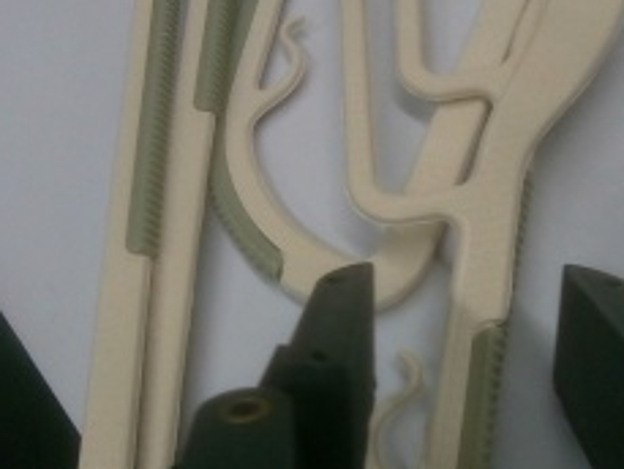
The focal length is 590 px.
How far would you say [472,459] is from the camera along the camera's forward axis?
0.102m

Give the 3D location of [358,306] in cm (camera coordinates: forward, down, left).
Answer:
(8.7, 1.1, -0.7)

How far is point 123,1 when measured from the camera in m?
0.199

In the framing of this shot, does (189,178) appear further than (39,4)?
No

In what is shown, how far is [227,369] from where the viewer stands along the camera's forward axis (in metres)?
0.133

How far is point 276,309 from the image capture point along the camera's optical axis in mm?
135

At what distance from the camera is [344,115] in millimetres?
151

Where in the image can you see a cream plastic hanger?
[478, 282]

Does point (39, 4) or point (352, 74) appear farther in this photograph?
point (39, 4)

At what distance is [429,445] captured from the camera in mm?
106

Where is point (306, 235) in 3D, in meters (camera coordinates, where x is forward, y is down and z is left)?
(0.137, 0.000, 0.001)

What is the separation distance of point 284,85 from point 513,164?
6.6 centimetres

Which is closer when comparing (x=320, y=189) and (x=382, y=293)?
(x=382, y=293)

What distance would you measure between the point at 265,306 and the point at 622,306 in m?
0.081

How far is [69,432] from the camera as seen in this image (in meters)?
0.140

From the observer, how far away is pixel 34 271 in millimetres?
164

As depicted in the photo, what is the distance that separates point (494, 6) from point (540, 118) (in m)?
0.043
